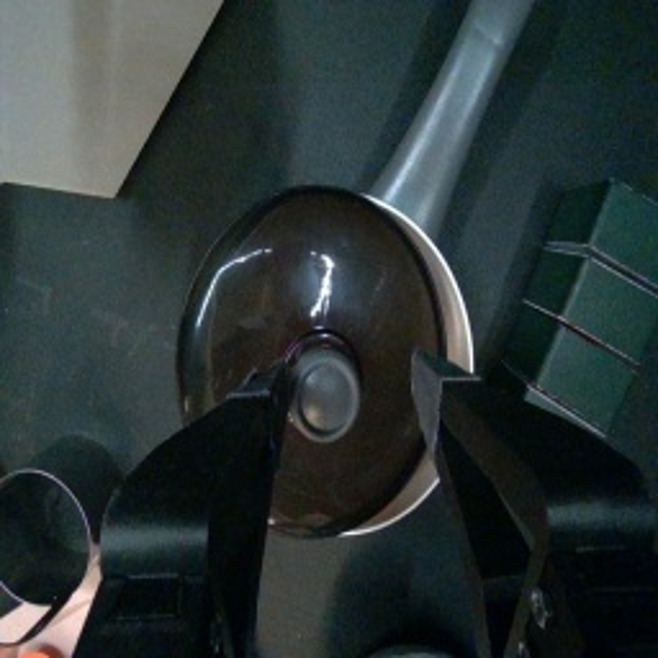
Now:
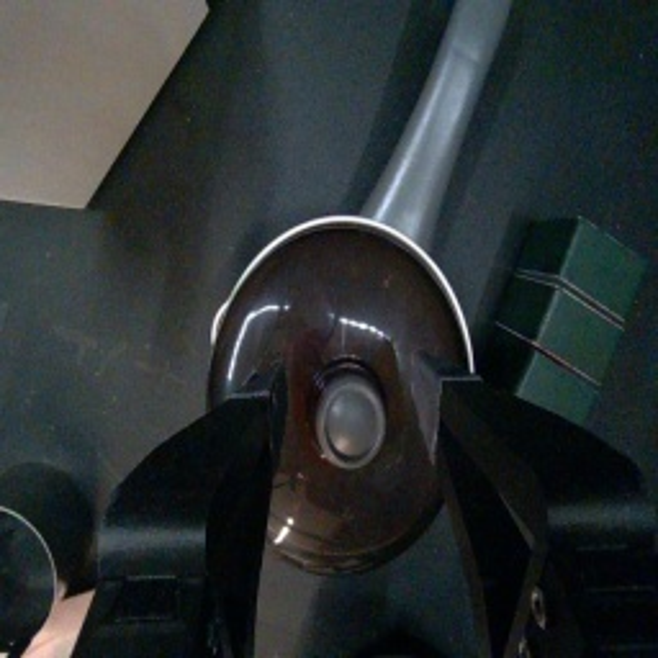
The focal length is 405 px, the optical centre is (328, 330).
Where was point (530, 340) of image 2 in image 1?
[558, 316]
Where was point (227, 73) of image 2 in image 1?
[244, 58]
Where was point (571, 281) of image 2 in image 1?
[603, 250]
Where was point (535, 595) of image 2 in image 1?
on the gripper
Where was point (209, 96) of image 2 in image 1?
[228, 82]
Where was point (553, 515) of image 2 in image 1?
on the gripper
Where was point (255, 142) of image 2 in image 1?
[272, 124]
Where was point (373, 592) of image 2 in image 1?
[396, 579]
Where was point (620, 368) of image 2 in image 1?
out of view
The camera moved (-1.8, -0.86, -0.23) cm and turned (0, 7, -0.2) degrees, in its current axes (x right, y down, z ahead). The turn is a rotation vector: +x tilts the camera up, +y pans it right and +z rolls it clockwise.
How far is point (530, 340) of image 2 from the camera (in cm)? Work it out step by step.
Match in image 1: (558, 316)
Lens distortion: small
Without the rotation = (558, 316) rotated by (0, -7, 0.2) degrees = (497, 317)
Parallax in x = 497 - 530 = -33 px
Pixels from centre = 497 - 328 = 169 px
Depth = (focal length * move right - pixels from centre * move ahead) / parallax = (405 * (-1.8) - 169 * (-0.23)) / (-33) = (-729 - (-38.87)) / (-33) = -690.13 / (-33) = 20.9 cm
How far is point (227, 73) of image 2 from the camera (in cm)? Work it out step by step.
Match in image 1: (244, 58)
Lens distortion: small, but non-square pixels can throw off triangulation
Depth ~ 21.7 cm
